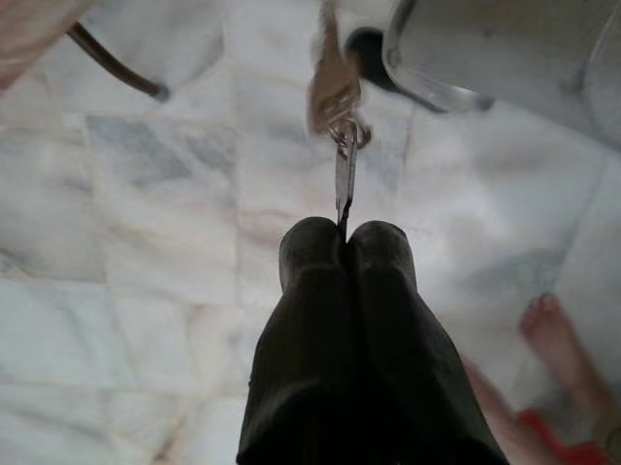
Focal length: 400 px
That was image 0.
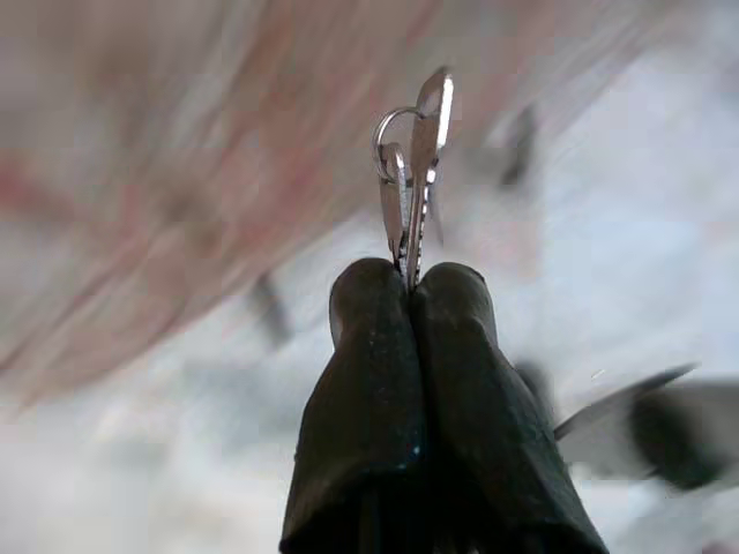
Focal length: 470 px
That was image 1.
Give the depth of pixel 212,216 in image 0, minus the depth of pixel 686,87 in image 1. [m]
-0.287
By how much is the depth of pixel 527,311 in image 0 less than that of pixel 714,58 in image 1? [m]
0.258
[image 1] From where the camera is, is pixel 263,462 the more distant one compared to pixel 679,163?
No
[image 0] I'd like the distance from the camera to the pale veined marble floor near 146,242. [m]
0.769
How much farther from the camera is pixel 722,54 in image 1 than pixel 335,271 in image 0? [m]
0.977
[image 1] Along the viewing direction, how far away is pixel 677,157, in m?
0.978
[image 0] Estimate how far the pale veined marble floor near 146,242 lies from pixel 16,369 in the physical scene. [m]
0.514
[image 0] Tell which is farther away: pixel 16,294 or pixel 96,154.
pixel 16,294
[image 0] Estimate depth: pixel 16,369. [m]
0.927
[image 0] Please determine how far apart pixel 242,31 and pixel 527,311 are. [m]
0.741
